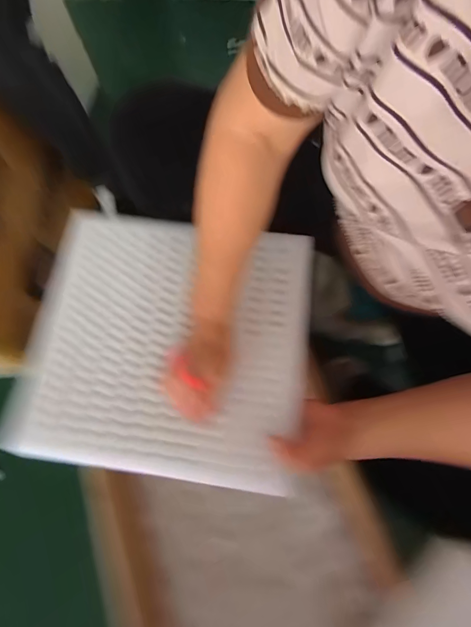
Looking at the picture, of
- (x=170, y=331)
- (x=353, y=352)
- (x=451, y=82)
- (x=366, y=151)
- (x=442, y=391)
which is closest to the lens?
(x=451, y=82)

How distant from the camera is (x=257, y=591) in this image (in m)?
0.478

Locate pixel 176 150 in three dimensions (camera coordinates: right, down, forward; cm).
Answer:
(-8.6, -24.0, 50.0)

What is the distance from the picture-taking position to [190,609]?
466 millimetres

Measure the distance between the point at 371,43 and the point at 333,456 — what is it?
0.372 meters

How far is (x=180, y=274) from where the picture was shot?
479 mm

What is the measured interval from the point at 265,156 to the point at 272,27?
0.117 metres

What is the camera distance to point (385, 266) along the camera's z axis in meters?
0.400

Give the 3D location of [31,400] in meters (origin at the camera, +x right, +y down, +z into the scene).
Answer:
(-0.251, 0.107, 0.425)

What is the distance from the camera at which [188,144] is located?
49.8 cm

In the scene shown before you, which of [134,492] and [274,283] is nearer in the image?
[274,283]

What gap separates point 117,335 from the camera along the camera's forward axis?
1.506ft

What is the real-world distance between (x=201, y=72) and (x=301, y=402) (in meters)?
1.298

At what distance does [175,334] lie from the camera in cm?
45.8

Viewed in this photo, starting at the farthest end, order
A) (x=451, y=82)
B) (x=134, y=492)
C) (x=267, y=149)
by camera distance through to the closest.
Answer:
1. (x=134, y=492)
2. (x=267, y=149)
3. (x=451, y=82)

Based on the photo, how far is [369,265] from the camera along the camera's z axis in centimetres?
41.2

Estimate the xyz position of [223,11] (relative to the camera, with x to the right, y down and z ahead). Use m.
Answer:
(-0.040, -1.006, 1.121)

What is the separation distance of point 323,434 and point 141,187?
16.84 inches

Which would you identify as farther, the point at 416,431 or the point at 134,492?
the point at 134,492

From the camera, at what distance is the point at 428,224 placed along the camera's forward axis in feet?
0.781

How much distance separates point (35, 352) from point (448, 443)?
1.602 ft

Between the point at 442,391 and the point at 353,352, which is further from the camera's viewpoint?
the point at 353,352

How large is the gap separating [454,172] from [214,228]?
21.4 cm
